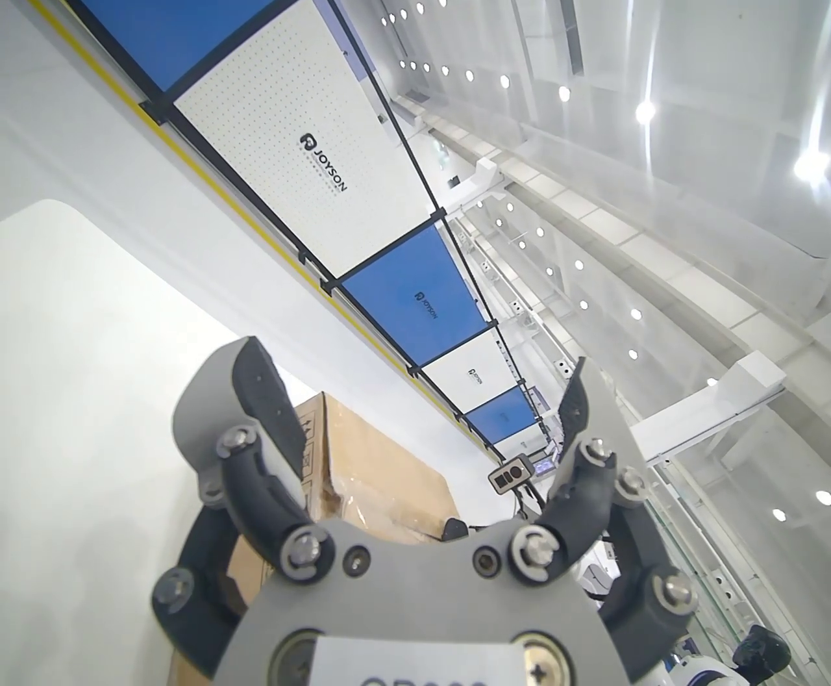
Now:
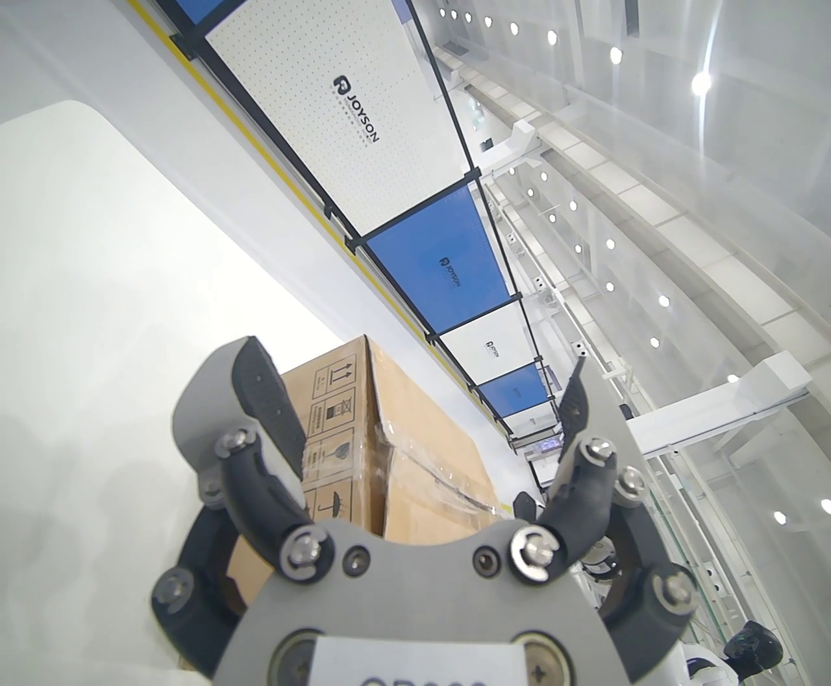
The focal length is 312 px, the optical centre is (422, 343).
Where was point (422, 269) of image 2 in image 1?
[398, 305]
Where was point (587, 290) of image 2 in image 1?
[562, 310]
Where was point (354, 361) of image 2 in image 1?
[313, 417]
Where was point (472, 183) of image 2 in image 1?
[439, 222]
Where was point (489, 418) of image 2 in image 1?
[480, 445]
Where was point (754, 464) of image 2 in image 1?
[745, 464]
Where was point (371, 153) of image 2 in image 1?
[341, 201]
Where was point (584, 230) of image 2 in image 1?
[553, 254]
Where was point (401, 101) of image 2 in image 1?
[365, 153]
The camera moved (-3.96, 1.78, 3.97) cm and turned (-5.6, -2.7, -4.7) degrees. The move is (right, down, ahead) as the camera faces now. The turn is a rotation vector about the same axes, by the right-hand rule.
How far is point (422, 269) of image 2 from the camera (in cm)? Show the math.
Match in image 1: (398, 305)
Lens distortion: small
Without the rotation = (398, 305) rotated by (5.6, 2.7, 4.7) degrees = (417, 272)
Shift in x = 417 - 422 = -5 px, too small to triangulate
Depth ≈ 281.6 cm
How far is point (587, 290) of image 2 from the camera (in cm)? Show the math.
Match in image 1: (562, 310)
Lens distortion: small
Without the rotation = (562, 310) rotated by (5.6, 2.7, 4.7) degrees = (586, 290)
Shift in x = 586 - 587 = -1 px, too small to triangulate
Depth ≈ 891.3 cm
